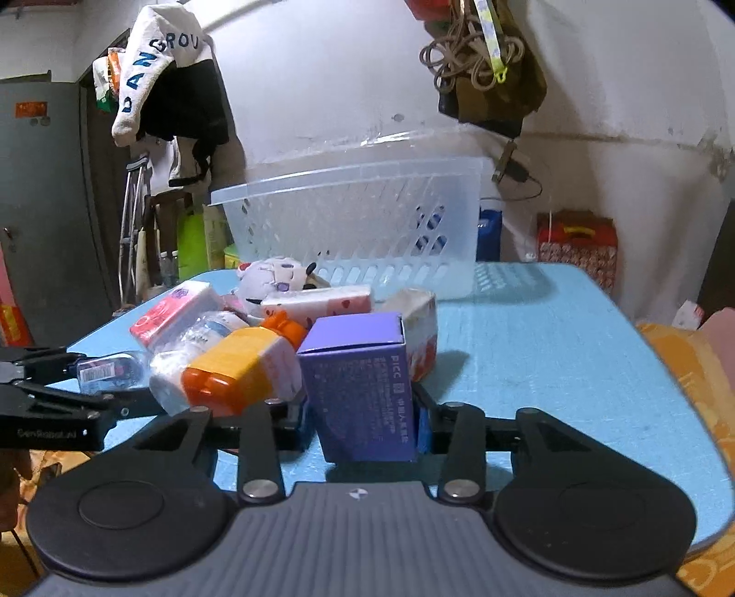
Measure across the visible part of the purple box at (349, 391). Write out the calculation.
True size: about 3.5 cm
Edges: (307, 396), (411, 384)
Apparent size = sqrt((411 - 307)^2 + (396 - 384)^2) = 105 px
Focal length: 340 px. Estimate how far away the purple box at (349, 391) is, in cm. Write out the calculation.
Depth = focal length * true size / apparent size = 340 * 3.5 / 105 = 11.3 cm
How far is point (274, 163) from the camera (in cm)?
117.0
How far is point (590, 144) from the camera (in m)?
0.773
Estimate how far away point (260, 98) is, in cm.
108.8
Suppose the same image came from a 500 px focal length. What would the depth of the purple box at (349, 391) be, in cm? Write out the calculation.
Depth = focal length * true size / apparent size = 500 * 3.5 / 105 = 16.7 cm
